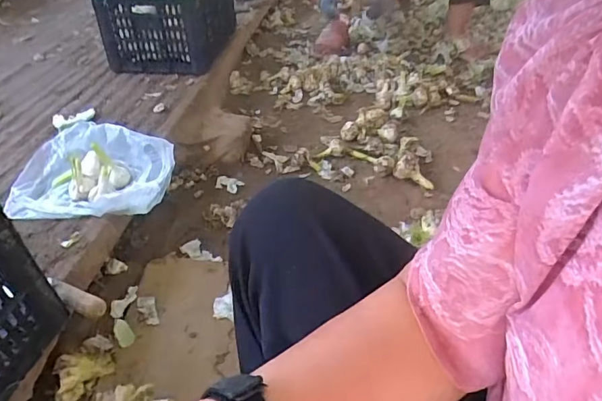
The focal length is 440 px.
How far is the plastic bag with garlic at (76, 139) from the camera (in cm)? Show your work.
Edge pixels: (19, 174), (174, 167)
True span: about 29.7 cm
Apparent span = sqrt((174 - 19)^2 + (174 - 167)^2) = 155 px
Distance = focal length * true span / apparent span = 440 * 29.7 / 155 = 84.3 cm
